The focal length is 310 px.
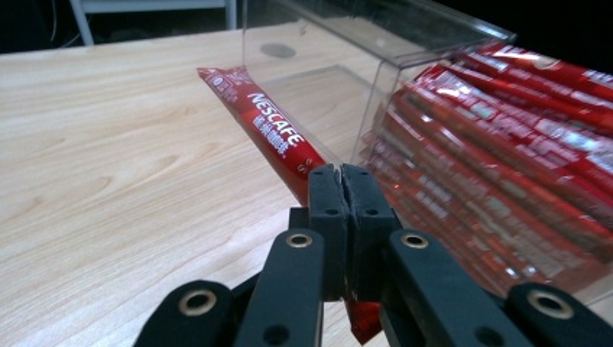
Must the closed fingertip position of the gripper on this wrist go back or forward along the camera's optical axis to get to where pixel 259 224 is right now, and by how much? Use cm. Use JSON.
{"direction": "forward", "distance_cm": 10.7}

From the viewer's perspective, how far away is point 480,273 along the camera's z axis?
195mm

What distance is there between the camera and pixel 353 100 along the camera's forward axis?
0.22 meters

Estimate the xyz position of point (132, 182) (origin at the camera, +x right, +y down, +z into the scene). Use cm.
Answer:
(-12.9, 0.7, 23.1)

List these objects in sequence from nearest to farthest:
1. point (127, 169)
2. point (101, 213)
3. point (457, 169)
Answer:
point (457, 169) < point (101, 213) < point (127, 169)

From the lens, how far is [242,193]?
0.786 ft

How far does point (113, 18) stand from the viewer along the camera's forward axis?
171.4 centimetres

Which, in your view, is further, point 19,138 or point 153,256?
point 19,138

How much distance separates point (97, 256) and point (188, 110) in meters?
0.16

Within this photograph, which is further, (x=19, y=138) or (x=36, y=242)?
(x=19, y=138)

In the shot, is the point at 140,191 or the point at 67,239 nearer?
the point at 67,239

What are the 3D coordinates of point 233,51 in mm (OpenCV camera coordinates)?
(-98, -164, 418)

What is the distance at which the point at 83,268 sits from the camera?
0.18 metres

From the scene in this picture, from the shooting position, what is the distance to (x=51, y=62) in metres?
0.33

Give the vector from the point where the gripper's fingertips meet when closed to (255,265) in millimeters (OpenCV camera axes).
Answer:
(-42, 50, 84)

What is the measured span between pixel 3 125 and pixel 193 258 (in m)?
0.21

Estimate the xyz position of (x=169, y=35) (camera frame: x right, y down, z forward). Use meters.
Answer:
(-0.802, -0.812, 1.829)

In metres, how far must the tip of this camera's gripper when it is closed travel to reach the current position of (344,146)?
0.14

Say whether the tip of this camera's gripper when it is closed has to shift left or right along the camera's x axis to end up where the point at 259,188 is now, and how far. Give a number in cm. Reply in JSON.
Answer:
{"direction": "left", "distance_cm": 4.6}

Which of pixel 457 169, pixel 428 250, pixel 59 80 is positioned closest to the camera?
pixel 428 250

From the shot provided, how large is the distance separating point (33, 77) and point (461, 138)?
0.39 metres

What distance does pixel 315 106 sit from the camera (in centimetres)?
25.7

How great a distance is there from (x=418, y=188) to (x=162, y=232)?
0.17 metres

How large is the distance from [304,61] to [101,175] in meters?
0.18

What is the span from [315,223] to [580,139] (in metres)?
0.19

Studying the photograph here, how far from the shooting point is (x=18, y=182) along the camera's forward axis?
0.22 meters

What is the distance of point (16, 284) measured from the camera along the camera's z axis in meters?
0.17
